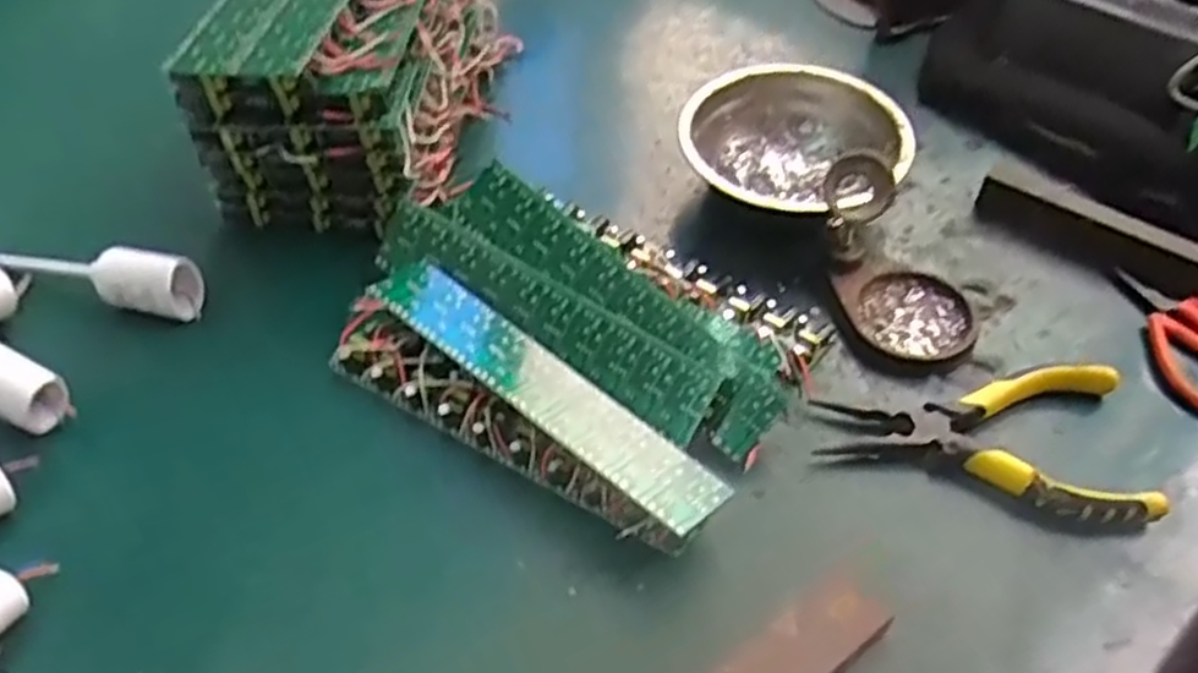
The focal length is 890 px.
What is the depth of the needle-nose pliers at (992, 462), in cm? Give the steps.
Opposite edges: (818, 404), (1168, 511)
True span across the view ≈ 17.0 cm
Span in the image = √((1168 − 818)² + (511 − 404)²) = 366 px
Distance from the camera = focal length × true span / span in the image = 890 × 17.0 / 366 = 41.3 cm
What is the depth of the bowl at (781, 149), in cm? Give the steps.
Opposite edges: (677, 126), (916, 147)
True span across the view ≈ 13.9 cm
Span in the image = √((916 − 677)² + (147 − 126)²) = 240 px
Distance from the camera = focal length × true span / span in the image = 890 × 13.9 / 240 = 51.5 cm
